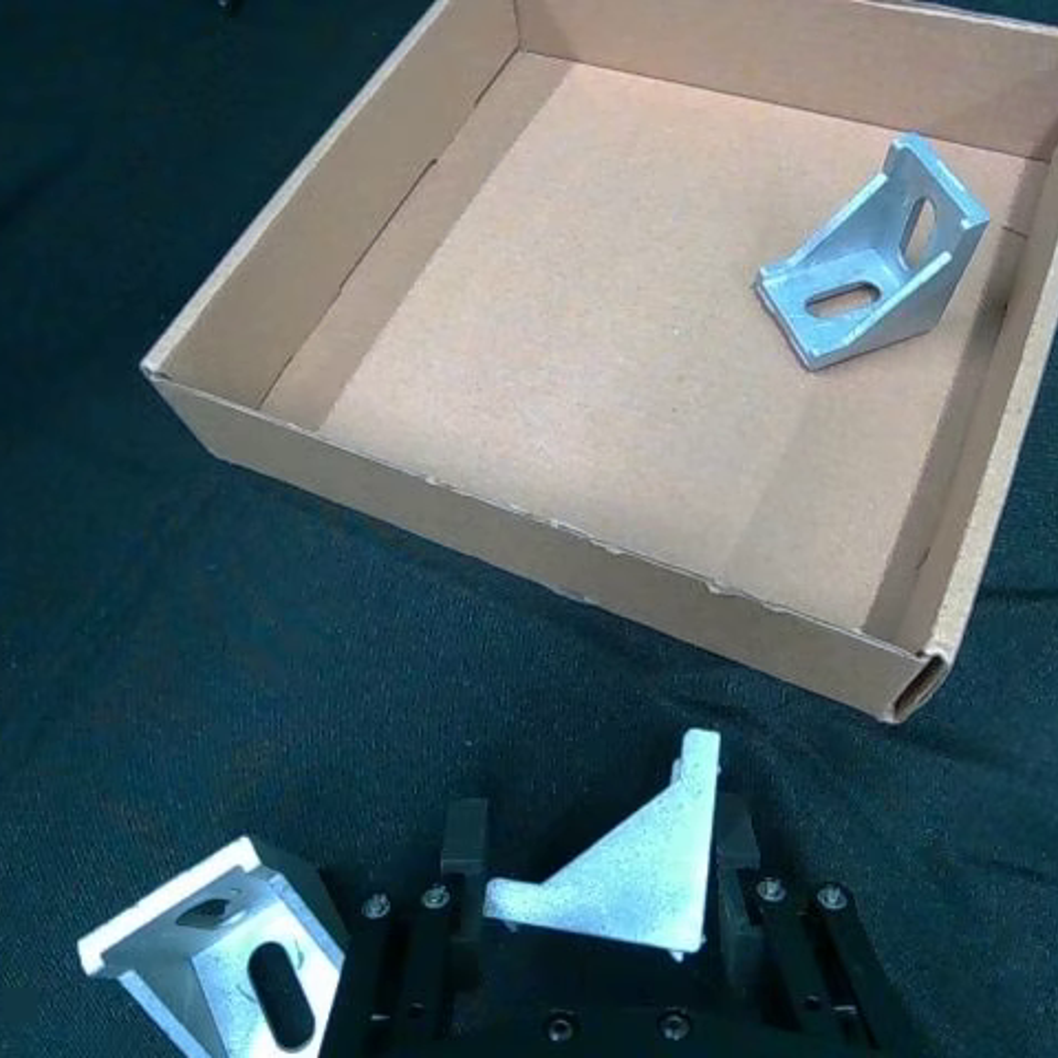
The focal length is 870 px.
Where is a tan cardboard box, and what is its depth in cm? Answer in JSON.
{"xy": [322, 300], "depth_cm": 26.7}
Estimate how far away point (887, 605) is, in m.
0.208
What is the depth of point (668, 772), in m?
0.197
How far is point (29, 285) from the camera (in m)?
0.294
